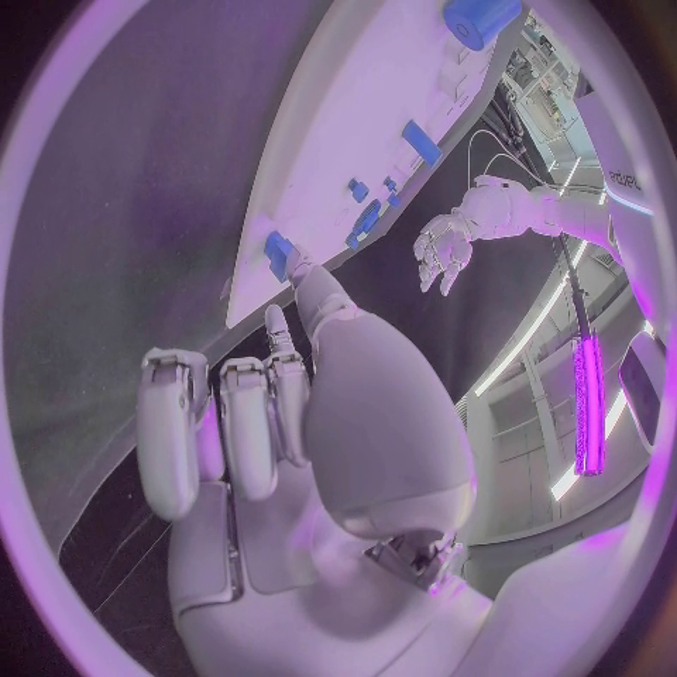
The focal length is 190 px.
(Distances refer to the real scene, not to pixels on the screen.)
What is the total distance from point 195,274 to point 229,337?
0.13 metres

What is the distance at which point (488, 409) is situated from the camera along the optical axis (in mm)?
2298

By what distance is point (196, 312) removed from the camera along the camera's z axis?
0.12 meters

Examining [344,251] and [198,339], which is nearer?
[198,339]

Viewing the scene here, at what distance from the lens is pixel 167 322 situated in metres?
0.10

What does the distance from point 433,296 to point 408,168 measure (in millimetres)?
988

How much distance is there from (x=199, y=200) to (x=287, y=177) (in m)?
0.04

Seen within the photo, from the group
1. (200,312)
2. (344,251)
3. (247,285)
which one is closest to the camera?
(200,312)

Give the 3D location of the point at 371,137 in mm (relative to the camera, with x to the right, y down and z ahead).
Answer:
(28, -111, 101)

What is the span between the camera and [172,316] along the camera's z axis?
0.320 ft

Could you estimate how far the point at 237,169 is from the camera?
0.07 meters

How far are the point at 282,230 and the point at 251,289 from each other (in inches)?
2.43

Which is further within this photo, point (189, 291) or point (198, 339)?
point (198, 339)

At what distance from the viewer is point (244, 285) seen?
0.15 meters

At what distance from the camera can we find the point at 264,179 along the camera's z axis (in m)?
0.08

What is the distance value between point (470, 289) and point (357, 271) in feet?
2.43

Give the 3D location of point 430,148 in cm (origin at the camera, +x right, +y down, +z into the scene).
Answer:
(8.0, -12.3, 11.2)

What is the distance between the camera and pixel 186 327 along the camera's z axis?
0.394ft

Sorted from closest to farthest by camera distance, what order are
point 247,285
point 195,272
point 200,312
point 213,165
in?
point 213,165 < point 195,272 < point 200,312 < point 247,285

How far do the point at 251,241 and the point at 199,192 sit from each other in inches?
2.01

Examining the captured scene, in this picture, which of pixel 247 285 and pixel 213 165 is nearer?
pixel 213 165

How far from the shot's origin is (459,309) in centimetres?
106.6

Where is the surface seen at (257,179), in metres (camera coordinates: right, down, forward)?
(-0.039, -0.066, 0.082)
